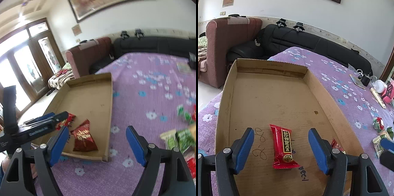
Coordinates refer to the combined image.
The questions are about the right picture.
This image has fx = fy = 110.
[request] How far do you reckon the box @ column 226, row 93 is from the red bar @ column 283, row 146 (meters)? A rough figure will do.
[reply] 0.12 m
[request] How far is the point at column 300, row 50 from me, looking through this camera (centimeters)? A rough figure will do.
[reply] 59 cm
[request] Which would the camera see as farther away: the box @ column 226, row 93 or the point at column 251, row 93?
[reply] The point at column 251, row 93
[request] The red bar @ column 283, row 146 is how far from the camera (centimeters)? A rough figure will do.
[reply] 12 cm
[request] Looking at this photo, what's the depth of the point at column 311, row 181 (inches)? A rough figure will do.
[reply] 4 in
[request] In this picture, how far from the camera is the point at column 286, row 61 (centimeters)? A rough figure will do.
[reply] 39 cm
